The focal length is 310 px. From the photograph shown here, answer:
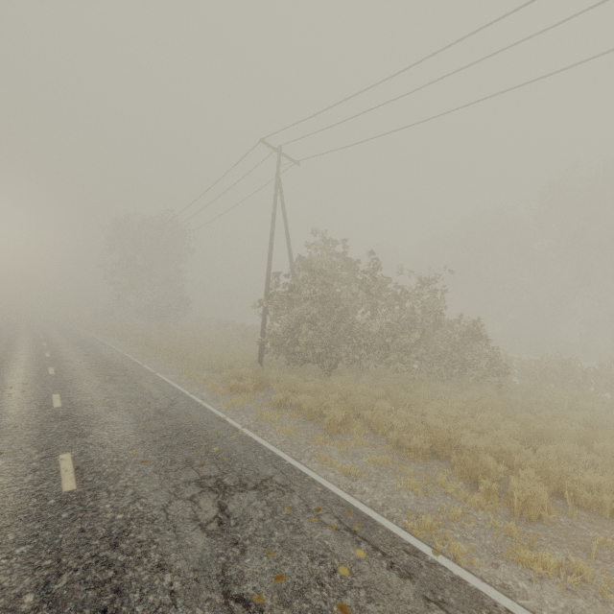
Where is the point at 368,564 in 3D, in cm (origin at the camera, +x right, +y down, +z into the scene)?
(77, 319, 380)

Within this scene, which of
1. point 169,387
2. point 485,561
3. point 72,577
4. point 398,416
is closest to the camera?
point 72,577

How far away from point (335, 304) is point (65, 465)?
11.6 metres

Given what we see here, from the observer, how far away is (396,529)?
4527 mm

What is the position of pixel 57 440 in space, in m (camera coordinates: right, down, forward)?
(-5.38, 2.88, 6.61)

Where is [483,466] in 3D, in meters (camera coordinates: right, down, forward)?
(3.61, 3.28, 6.30)

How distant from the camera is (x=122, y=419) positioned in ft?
26.2

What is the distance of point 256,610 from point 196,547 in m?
1.18

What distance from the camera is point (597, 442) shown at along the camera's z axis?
788 centimetres

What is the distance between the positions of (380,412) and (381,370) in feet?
21.5

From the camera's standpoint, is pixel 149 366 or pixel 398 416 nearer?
pixel 398 416

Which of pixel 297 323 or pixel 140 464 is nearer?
pixel 140 464

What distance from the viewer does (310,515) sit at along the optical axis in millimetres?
4660

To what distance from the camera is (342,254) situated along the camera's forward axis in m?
16.8

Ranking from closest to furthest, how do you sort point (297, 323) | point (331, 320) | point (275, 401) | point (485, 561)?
point (485, 561) < point (275, 401) < point (297, 323) < point (331, 320)

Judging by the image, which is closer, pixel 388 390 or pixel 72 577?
pixel 72 577

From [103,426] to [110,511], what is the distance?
3.70m

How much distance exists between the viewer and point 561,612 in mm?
3482

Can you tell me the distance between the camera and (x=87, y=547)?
3.79 m

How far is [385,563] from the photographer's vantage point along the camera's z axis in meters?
3.84
